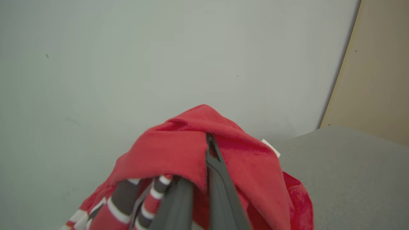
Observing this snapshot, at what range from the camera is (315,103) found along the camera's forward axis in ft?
2.723

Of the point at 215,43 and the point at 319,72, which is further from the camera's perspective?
the point at 319,72

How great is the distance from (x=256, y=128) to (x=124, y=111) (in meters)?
0.535

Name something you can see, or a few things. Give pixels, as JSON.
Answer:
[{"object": "red garment", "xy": [191, 150]}]

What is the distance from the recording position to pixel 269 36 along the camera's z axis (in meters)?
0.546

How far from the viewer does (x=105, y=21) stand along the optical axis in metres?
0.346

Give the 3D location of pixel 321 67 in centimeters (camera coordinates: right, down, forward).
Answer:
(57.6, -29.9, 73.4)

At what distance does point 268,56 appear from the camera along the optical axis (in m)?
0.574

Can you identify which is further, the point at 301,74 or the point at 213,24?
the point at 301,74

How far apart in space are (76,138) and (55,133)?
4.5 cm

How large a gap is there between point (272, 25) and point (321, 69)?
1.340 ft

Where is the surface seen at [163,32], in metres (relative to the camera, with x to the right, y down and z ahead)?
(-0.105, -0.253, 0.405)

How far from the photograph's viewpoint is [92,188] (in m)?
0.477

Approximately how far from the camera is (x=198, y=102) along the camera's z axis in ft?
1.720

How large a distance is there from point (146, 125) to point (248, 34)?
1.453ft

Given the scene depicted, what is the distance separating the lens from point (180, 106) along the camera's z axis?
505 mm

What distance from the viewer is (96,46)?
356 millimetres

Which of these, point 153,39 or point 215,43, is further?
point 215,43
